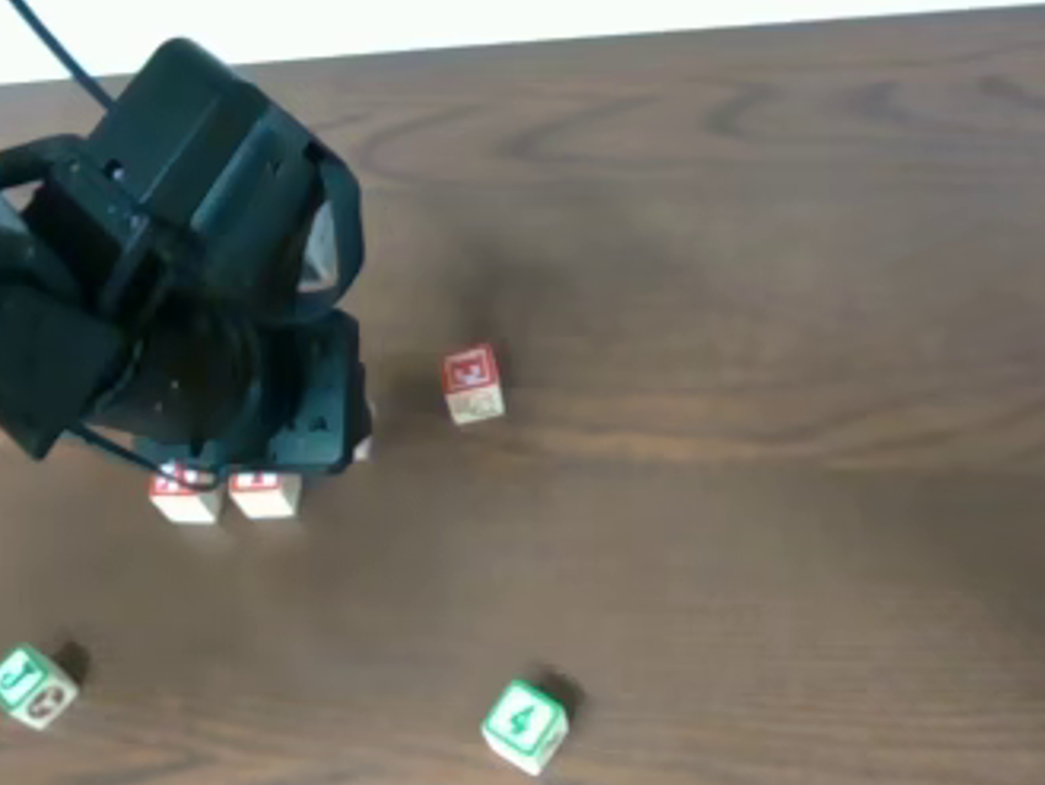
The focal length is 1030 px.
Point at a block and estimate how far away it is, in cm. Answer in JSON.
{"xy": [33, 691], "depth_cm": 54.1}
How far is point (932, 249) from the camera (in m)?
0.590
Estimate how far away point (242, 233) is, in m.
0.327
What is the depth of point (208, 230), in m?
0.322
